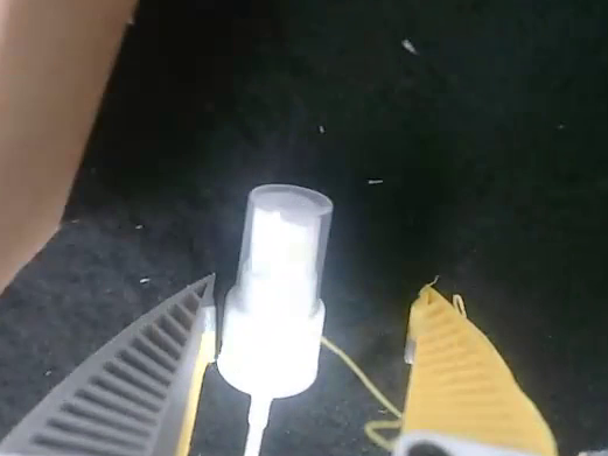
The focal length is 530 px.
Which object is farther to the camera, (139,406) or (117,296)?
(117,296)

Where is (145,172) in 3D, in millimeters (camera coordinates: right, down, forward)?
(-38, -13, 123)

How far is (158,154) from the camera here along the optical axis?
12.2 cm

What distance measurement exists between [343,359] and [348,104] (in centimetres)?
6.7

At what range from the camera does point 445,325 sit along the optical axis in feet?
0.369

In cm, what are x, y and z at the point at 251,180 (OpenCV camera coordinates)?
(-1.2, -1.1, 12.3)

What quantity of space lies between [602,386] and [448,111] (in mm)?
85

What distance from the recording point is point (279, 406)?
148 millimetres

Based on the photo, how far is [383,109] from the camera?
0.117 metres

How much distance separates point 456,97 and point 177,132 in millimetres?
62

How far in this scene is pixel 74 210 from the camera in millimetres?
127

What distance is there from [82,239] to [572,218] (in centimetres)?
11.7

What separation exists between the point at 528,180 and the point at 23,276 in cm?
12.5

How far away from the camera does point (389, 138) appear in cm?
11.9

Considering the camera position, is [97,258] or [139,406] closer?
[139,406]

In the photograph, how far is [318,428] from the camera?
0.490 ft

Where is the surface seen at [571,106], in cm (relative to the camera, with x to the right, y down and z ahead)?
(5.6, -2.6, 11.5)

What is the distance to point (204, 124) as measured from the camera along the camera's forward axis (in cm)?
11.9

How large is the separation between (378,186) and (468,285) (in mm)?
34

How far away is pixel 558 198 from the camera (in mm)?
123
